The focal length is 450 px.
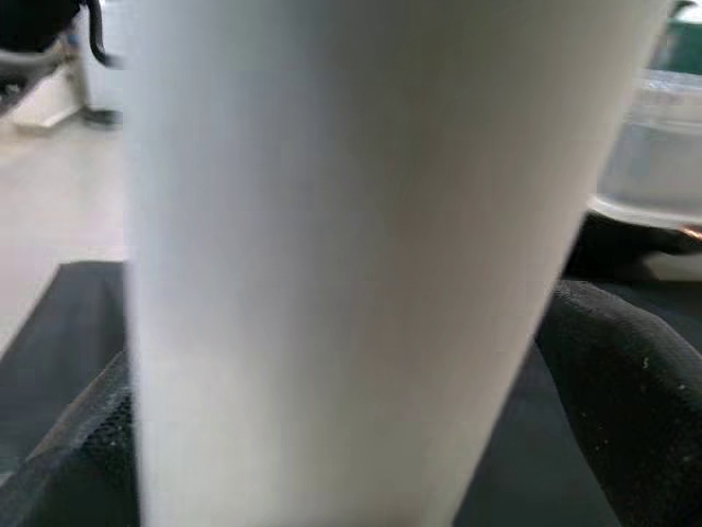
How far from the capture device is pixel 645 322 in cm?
6.7

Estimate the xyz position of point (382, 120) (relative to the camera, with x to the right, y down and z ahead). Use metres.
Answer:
(0.003, -0.013, 0.040)

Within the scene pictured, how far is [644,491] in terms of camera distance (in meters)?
0.063

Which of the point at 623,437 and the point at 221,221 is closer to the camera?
the point at 221,221

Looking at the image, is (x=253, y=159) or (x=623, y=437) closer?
(x=253, y=159)

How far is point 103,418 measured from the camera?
6.3cm

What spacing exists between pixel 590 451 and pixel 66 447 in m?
0.080

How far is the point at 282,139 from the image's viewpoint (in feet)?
0.138

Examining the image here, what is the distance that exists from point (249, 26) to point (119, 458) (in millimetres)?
59

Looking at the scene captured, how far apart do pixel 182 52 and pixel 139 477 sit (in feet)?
0.190

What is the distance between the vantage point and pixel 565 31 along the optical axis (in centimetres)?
3.7

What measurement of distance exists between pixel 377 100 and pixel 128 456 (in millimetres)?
59

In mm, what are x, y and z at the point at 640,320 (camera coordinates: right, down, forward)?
(45, 8, 67)

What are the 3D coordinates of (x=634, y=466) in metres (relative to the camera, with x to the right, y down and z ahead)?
(0.043, 0.030, 0.066)

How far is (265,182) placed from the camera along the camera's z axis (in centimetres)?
4.4

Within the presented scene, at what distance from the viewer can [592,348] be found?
72mm

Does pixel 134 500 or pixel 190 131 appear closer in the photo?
pixel 190 131

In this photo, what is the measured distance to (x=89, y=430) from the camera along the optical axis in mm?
62

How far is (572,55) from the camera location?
0.038 m
